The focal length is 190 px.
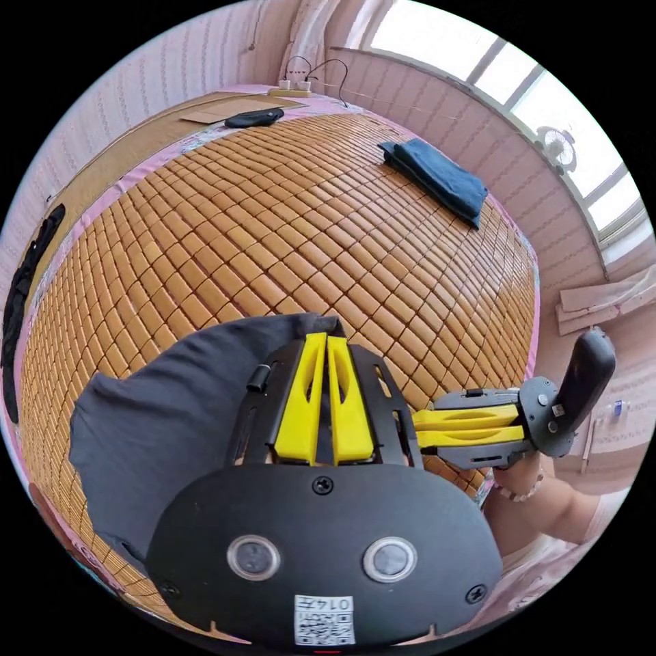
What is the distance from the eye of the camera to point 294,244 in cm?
22.4

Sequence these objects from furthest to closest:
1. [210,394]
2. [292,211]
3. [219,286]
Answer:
1. [292,211]
2. [219,286]
3. [210,394]

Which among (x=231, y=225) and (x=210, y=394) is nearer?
(x=210, y=394)

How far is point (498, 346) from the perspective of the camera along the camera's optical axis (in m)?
0.272

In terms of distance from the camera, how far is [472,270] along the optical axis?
298 mm

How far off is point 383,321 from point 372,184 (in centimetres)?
27.7

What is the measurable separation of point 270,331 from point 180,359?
3.92 inches

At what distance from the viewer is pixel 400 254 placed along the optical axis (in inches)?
10.20

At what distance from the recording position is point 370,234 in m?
0.256

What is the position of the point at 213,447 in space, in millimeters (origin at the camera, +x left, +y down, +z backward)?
(114, 109, -147)

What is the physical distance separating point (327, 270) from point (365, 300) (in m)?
0.058

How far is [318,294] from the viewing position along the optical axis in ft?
0.706

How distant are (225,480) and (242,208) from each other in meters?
0.298

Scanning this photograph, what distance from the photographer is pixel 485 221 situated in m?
0.388

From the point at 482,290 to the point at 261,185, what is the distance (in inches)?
16.98

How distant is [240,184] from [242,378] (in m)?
0.294

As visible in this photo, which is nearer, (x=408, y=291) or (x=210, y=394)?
(x=210, y=394)

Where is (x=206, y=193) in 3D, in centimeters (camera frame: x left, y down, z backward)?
(19.4, -22.0, -21.3)

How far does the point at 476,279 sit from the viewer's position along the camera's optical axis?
11.63 inches

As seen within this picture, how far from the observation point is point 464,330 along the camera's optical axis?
256mm

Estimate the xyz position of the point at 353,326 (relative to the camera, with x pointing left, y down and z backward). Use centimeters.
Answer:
(-2.6, -1.0, -21.5)

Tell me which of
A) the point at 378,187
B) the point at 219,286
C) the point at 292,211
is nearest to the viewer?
the point at 219,286

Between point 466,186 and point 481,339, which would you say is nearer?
point 481,339
